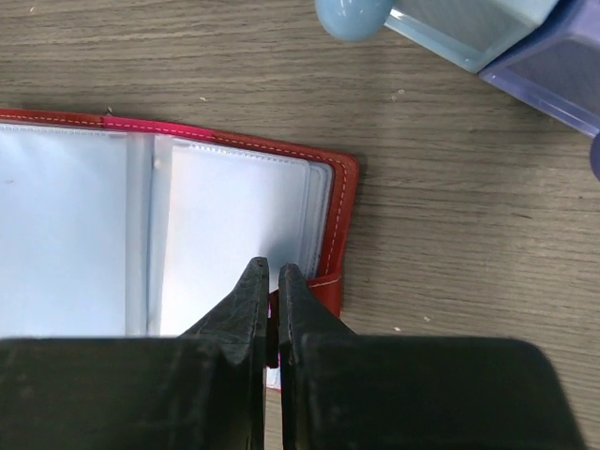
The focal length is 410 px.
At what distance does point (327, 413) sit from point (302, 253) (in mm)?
116

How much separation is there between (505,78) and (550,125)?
0.073ft

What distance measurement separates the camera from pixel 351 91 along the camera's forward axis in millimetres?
141

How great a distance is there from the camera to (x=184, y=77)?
156mm

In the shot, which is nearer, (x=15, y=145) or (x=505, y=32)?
(x=505, y=32)

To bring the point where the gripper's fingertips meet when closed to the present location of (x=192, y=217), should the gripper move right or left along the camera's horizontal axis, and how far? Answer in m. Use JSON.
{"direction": "left", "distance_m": 0.032}

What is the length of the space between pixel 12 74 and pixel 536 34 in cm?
20.5

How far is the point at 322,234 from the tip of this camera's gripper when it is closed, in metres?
0.022

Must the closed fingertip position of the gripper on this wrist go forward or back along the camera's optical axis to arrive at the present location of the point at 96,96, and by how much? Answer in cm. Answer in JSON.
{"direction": "forward", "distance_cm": 1.9}

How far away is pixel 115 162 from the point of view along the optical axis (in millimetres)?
141

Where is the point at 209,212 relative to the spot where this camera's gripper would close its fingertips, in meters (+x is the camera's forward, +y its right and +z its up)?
(0.002, -0.025, 0.022)

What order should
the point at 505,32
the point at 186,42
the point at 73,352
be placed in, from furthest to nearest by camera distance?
the point at 186,42 > the point at 505,32 > the point at 73,352

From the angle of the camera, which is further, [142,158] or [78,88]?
[78,88]

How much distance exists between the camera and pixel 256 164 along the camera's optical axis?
14.3 centimetres

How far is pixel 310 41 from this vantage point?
0.461 feet

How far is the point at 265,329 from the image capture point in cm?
8.8

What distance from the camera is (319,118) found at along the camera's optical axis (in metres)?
0.146

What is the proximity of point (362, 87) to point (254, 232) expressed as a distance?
0.063 metres

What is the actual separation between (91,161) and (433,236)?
0.403 feet

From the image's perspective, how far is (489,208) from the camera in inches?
5.44

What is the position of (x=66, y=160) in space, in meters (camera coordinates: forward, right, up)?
(0.135, -0.080, 0.022)

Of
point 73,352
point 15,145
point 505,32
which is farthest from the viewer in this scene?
point 15,145

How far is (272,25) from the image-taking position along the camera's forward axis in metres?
0.142

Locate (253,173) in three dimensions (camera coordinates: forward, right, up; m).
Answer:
(0.144, -0.017, 0.018)

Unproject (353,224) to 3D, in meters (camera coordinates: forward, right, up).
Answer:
(0.152, 0.020, 0.000)

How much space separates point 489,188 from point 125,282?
13.5 cm

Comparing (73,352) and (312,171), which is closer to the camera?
(73,352)
